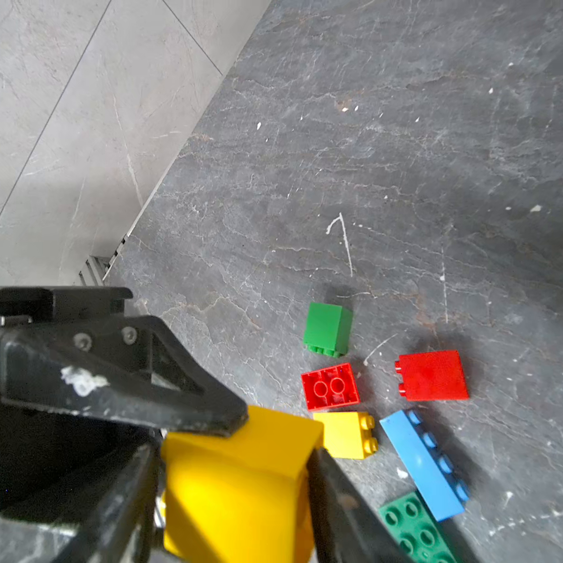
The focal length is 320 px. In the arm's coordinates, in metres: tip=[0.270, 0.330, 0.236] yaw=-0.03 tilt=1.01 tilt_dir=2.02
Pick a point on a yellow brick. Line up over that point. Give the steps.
Yellow brick: at (241, 498)
Where the gripper would land: (385, 439)
Offset right in the image ≈ 0.008 m (measured in the arm's xy plane; from this camera angle, the point appears left of the landing spot)
Offset up in the image ≈ -0.006 m
Image right, in the arm's axes = (cos(yaw), sin(yaw)) = (cos(-0.03), sin(-0.03)) = (1.000, -0.030)
Image up, in the arm's axes = (-sin(yaw), cos(yaw)) = (0.030, 1.000)
Move = offset right * image right + offset up * image up = 0.008 * (1.000, -0.030) + (-0.006) * (0.030, 1.000) = (0.008, -0.006) m
Goal = tip + move = (0.270, 0.330) + (0.008, -0.006) = (0.278, 0.324) m
Distance to move = sqrt(0.008^2 + (-0.006)^2) = 0.010 m
Lined up before the move (within 0.02 m)? 0.010 < 0.02, so yes
